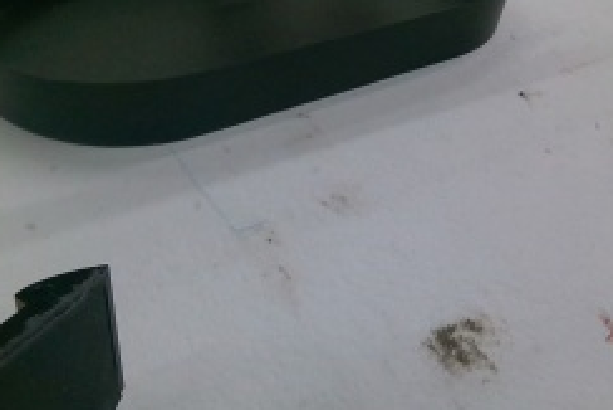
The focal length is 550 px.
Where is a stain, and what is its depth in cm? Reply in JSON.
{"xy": [458, 340], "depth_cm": 18.2}
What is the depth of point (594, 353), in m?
0.184
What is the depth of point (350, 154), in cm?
23.7
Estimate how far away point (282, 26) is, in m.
0.298
